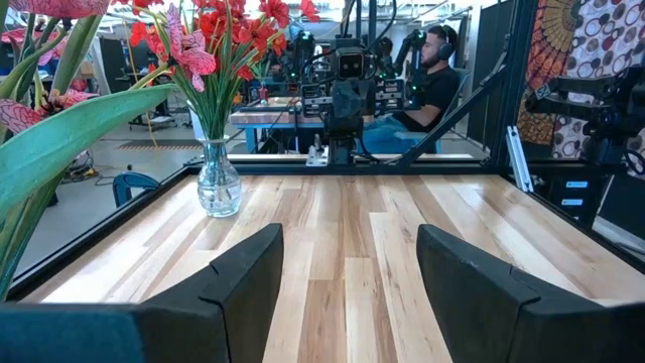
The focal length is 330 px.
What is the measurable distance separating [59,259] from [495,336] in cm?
52.3

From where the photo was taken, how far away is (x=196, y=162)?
2.612 feet

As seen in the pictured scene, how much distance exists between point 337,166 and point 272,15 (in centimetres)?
40.4

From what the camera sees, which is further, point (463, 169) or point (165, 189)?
point (463, 169)

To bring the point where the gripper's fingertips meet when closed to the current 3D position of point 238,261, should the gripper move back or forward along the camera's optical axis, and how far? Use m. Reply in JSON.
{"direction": "back", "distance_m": 0.034}

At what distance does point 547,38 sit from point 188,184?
3854mm

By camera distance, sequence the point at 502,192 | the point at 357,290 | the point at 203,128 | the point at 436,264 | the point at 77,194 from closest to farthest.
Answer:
the point at 436,264
the point at 357,290
the point at 203,128
the point at 502,192
the point at 77,194

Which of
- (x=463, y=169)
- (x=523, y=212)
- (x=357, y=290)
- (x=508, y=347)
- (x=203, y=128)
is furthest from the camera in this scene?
(x=463, y=169)

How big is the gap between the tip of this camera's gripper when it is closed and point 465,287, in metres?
0.040

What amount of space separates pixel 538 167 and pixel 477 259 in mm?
804

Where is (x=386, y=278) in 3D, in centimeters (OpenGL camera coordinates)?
(7.5, -11.4, -39.5)

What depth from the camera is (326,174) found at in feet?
2.526

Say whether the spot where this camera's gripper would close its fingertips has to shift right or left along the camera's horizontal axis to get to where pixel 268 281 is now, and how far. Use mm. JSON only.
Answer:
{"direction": "left", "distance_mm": 25}

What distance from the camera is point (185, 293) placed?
0.061m

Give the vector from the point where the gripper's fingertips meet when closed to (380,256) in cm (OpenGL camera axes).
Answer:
(6.5, -7.8, -33.0)

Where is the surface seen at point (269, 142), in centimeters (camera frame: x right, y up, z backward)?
(-32.0, 24.3, -189.9)

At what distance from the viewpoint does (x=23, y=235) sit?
132 mm

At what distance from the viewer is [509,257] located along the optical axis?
43.1 centimetres

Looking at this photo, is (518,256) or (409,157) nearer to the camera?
(518,256)

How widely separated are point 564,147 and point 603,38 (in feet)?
3.091

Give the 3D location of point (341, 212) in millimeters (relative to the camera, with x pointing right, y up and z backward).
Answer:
(29, -48, -574)

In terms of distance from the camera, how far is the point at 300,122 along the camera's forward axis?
1711 millimetres

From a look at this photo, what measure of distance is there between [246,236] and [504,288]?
1.514ft

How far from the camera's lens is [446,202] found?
0.603 m

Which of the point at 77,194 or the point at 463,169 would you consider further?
the point at 77,194

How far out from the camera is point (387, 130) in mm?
1714

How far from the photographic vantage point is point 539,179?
0.751 m
